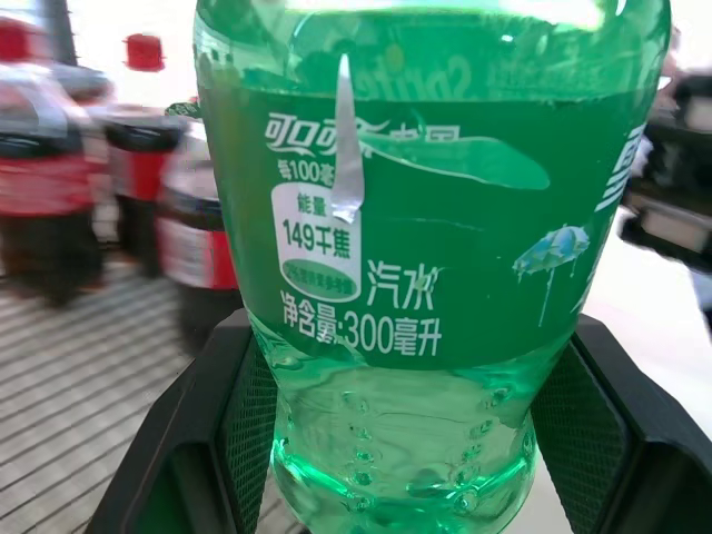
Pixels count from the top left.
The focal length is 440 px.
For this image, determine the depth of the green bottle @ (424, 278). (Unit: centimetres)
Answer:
5.4 cm.
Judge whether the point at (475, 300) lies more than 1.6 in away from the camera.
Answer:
Yes.
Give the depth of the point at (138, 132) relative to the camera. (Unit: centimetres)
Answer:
25.8 cm.
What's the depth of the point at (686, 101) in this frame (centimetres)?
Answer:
13.5 cm.
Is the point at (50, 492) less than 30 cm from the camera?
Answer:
Yes.
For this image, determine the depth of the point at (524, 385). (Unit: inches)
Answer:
2.7 in.
